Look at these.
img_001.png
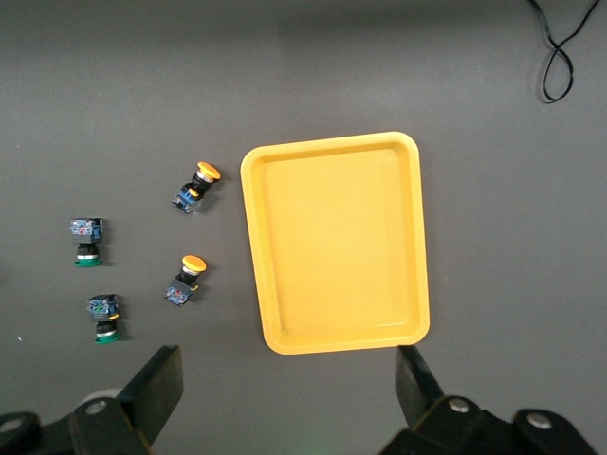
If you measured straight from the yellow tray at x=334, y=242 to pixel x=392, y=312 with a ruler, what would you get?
152 millimeters.
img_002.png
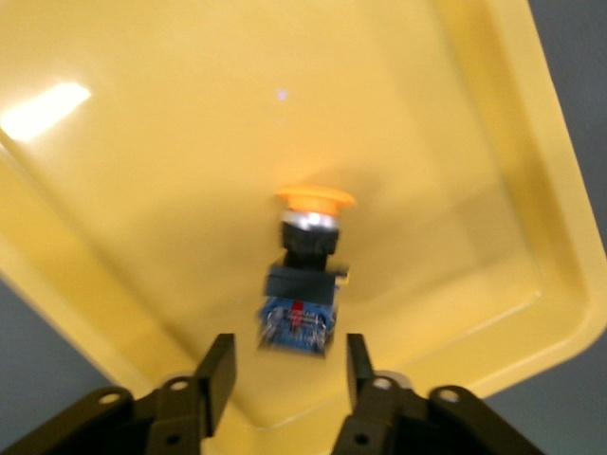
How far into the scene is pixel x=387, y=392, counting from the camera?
110 millimeters.
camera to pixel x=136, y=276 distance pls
213 millimeters.
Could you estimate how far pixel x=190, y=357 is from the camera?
233 millimeters.
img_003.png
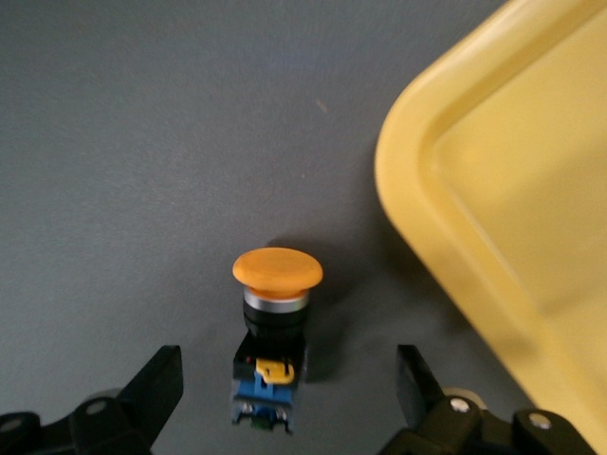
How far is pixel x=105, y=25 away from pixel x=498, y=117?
174 millimeters.
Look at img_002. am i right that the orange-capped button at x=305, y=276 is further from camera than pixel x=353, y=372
Yep.
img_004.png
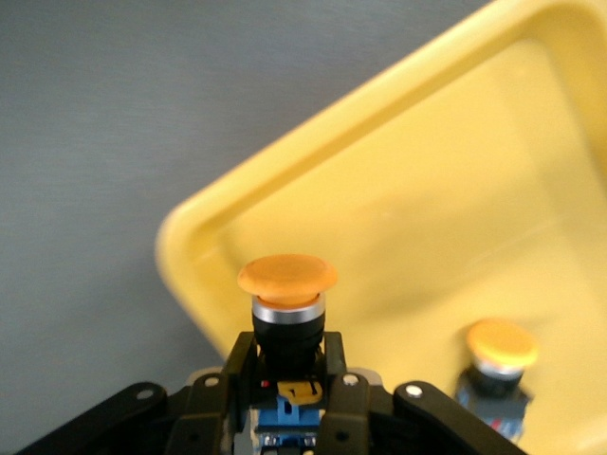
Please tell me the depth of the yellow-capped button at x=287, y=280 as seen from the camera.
136 millimeters.
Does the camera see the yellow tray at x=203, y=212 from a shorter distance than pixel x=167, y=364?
Yep.
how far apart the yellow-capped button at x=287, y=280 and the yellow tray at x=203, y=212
87 millimeters.
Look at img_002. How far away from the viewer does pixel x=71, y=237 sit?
199 millimeters.
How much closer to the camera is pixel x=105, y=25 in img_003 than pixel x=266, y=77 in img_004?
46 millimeters.
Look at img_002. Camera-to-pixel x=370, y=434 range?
85 millimeters.
